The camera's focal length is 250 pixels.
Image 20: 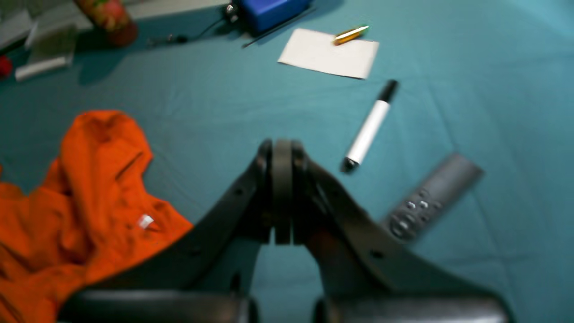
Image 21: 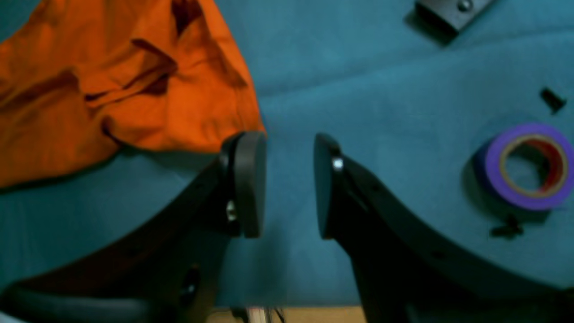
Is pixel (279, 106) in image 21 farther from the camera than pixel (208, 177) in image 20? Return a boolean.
false
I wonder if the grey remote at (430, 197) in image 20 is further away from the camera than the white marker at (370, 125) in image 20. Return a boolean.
false
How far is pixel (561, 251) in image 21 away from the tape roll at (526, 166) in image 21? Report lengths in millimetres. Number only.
57
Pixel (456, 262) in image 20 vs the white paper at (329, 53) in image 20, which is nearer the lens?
pixel (456, 262) in image 20
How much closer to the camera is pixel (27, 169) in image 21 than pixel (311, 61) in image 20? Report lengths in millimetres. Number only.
117
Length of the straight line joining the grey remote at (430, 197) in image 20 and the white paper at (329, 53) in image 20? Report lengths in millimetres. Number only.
258
